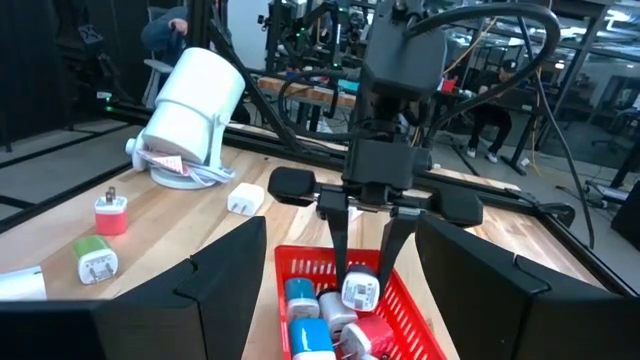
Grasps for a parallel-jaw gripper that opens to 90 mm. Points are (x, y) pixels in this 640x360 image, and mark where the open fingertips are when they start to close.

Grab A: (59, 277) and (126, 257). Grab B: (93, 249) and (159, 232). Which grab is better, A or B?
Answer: A

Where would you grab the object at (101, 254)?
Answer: [[60, 274], [124, 256]]

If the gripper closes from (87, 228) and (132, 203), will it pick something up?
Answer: Yes

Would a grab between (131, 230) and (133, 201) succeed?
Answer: No

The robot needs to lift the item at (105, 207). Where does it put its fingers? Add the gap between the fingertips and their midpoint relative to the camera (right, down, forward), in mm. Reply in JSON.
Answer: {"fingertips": [[84, 217], [137, 214]], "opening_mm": 51, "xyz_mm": [-232, 44, 364]}

